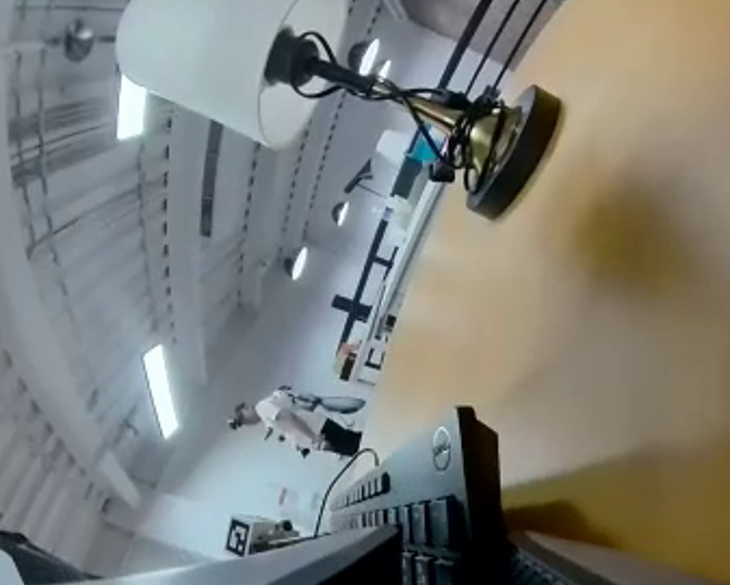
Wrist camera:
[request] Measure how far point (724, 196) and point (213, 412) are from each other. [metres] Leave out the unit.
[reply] 5.16
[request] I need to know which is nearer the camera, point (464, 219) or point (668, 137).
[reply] point (668, 137)
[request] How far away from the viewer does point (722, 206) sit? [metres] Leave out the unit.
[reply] 0.06
